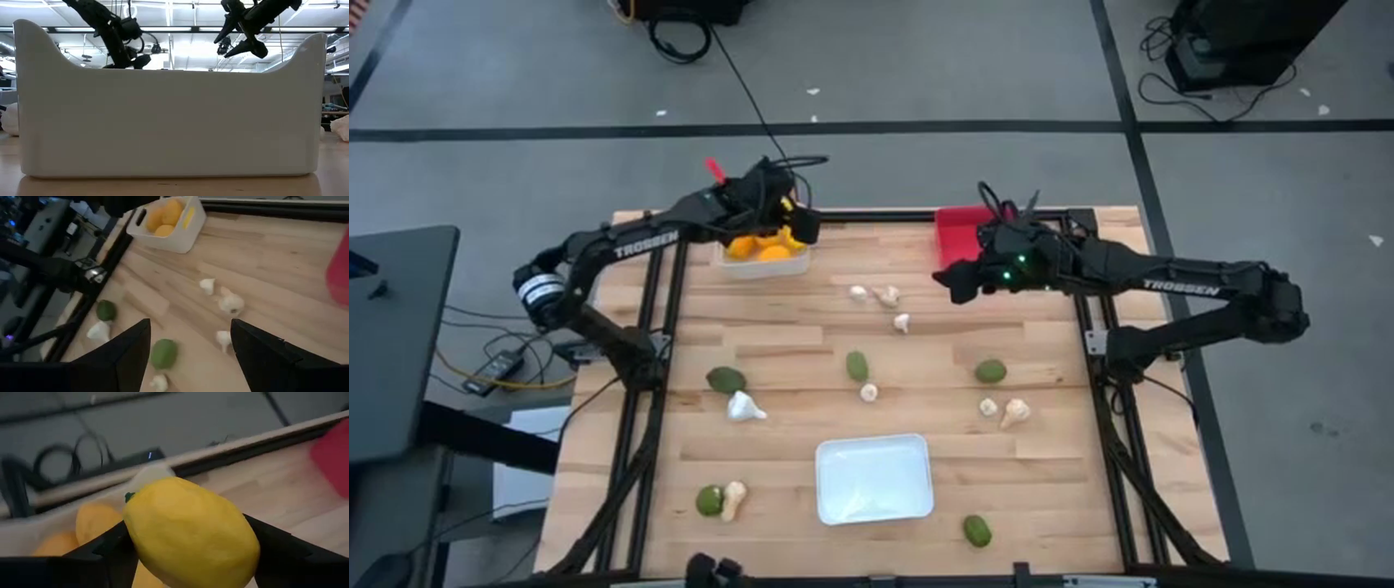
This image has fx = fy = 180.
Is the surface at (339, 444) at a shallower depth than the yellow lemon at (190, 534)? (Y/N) N
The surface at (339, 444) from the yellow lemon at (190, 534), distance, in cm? 34.2 centimetres
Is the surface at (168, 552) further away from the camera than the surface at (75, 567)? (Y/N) Y
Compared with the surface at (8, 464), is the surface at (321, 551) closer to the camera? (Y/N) Y
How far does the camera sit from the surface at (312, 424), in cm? 33.6 centimetres
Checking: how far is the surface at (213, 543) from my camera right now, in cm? 6.5 centimetres
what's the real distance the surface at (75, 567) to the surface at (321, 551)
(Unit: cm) 7.9 centimetres
